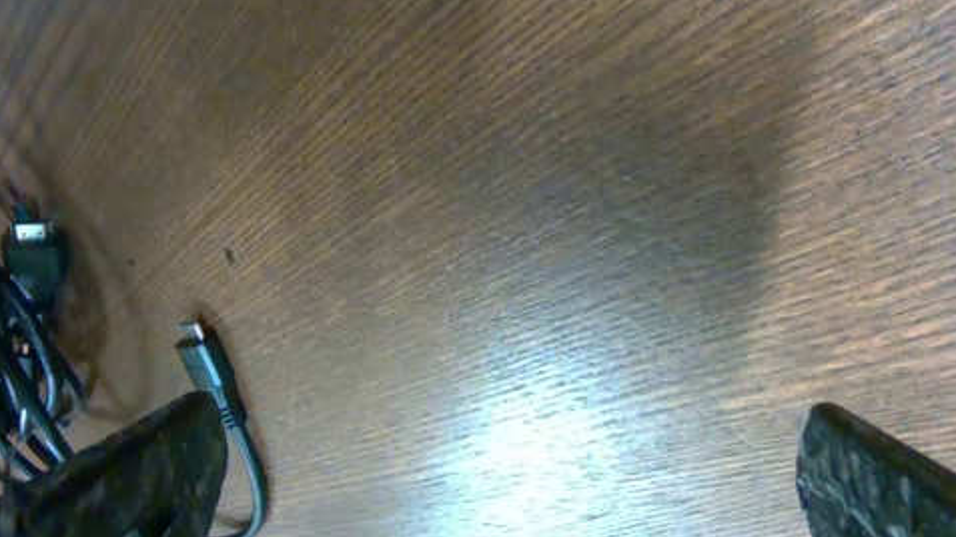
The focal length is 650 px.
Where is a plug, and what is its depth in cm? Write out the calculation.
Position in the image: (205, 357)
Endpoints: (186, 323), (237, 425)
Span in pixels = sqrt((237 - 186)^2 + (425 - 323)^2) = 114 px
Real span: about 4.4 cm
Distance from the camera = focal length * real span / span in pixels = 650 * 4.4 / 114 = 25.1 cm
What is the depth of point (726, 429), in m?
0.146
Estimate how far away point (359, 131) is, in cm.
16.7
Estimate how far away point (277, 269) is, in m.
0.206
